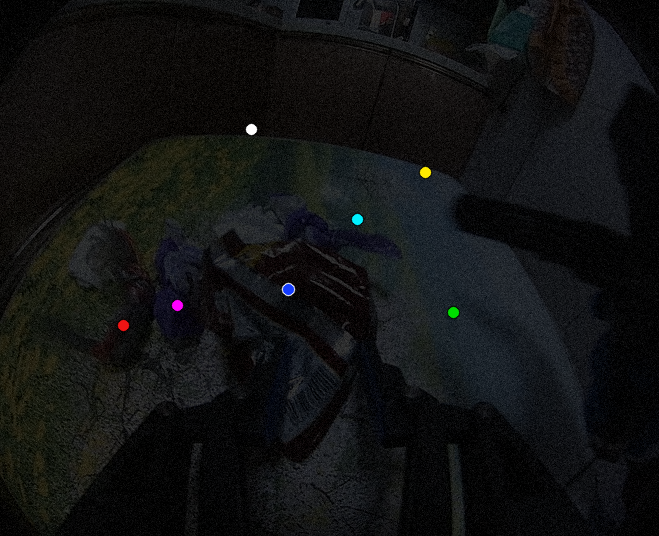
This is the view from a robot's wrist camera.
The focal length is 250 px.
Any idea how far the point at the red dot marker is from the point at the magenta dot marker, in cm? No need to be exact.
4 cm.

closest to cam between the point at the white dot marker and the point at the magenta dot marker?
The point at the magenta dot marker.

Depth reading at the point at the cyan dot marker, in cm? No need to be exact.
25 cm.

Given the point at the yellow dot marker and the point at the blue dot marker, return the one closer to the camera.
The point at the blue dot marker.

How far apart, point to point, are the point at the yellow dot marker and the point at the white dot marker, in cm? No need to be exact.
78 cm.

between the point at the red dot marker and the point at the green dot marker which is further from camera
The point at the green dot marker.

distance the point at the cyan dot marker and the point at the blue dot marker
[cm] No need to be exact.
16 cm.

